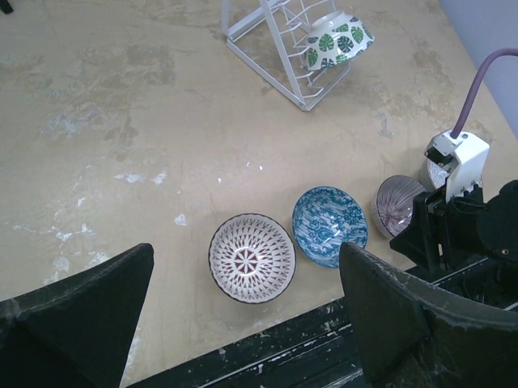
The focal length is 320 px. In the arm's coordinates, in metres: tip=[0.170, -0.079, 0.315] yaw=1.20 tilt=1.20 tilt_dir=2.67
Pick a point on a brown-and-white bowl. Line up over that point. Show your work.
Brown-and-white bowl: pixel (252, 258)
Going straight down, the gripper lands at: (193, 291)
Error right in the image ≈ 0.076 m
Error up in the image ≈ 0.046 m
Image right, in the arm's axes = (cos(yaw), sin(yaw)) = (cos(1.20), sin(1.20)) = (0.362, 0.932)
Image up, in the arm's axes = (-sin(yaw), cos(yaw)) = (-0.932, 0.362)
Move = error right × image right + error up × image up = 0.076 × (0.362, 0.932) + 0.046 × (-0.932, 0.362) = (-0.015, 0.087) m
New position = tip + move = (0.170, -0.079) + (-0.015, 0.087) = (0.155, 0.008) m
Length of the move = √((-0.015)² + 0.087²) = 0.088 m
Lined up already (within 0.02 m)? 0.088 ≥ 0.02, so no
